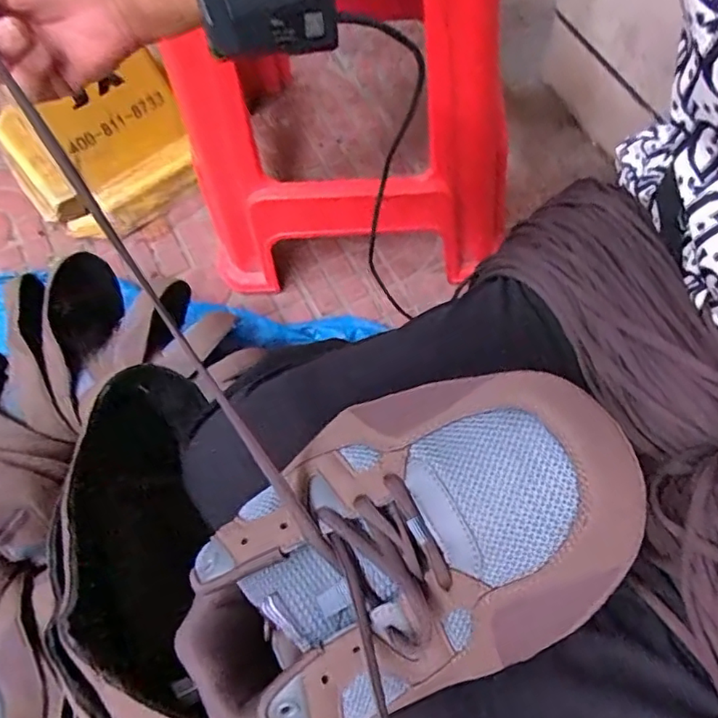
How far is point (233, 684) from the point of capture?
26.3 centimetres

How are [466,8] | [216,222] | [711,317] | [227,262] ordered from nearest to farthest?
[711,317], [466,8], [216,222], [227,262]

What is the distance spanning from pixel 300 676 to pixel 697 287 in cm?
29.0

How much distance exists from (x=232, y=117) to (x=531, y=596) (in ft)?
1.938

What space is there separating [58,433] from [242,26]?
498 mm

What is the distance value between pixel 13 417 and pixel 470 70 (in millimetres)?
601

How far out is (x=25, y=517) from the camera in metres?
0.592

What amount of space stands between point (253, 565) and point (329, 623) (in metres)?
0.042

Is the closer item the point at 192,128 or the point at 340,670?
the point at 340,670

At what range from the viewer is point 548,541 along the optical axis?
0.197 metres

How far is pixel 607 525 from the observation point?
193mm

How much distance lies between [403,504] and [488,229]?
619 mm

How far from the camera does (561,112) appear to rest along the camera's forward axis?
0.930 meters

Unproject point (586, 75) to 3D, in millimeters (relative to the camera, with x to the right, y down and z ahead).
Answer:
(381, -464, 923)

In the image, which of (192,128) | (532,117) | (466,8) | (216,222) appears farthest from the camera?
(532,117)

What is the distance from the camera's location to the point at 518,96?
91.2cm

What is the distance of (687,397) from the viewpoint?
0.935ft

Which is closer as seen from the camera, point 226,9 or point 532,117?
point 226,9

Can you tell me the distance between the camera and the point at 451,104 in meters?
0.607

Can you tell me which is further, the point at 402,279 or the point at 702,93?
the point at 402,279

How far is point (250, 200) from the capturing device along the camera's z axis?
0.702 metres

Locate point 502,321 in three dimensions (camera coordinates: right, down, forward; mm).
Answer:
(99, -25, 377)

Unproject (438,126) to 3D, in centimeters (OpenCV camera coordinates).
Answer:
(9.1, -24.9, 62.2)
